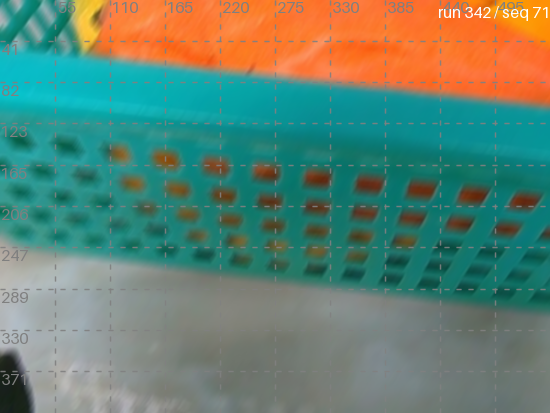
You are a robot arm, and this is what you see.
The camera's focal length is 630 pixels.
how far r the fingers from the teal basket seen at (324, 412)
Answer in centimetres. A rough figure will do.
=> 8 cm
